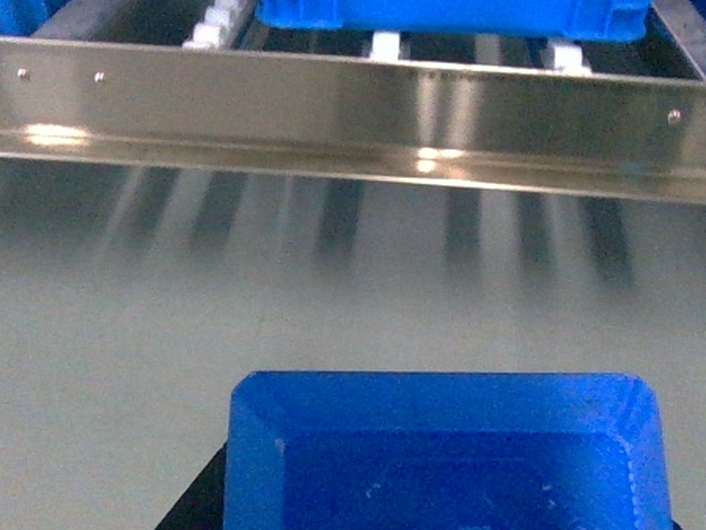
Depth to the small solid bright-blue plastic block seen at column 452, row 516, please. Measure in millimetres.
61

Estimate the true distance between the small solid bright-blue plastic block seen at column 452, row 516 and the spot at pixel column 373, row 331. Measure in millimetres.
713

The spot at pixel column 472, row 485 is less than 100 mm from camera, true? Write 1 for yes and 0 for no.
1

